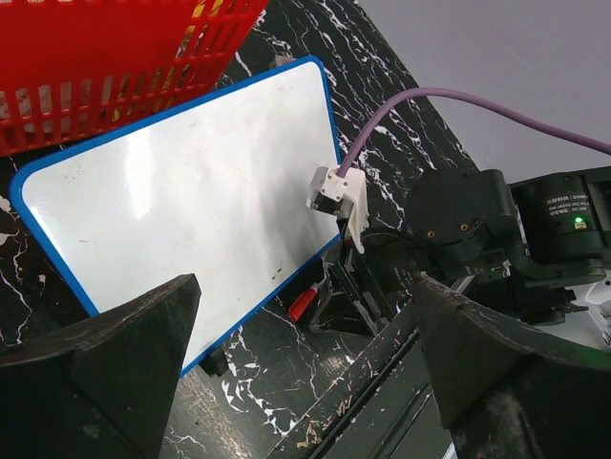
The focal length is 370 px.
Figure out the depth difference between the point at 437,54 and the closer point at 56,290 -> 40.6 cm
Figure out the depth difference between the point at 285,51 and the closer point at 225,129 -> 27.0 cm
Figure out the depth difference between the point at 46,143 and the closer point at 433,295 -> 22.3 cm
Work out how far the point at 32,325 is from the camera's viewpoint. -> 31.0 cm
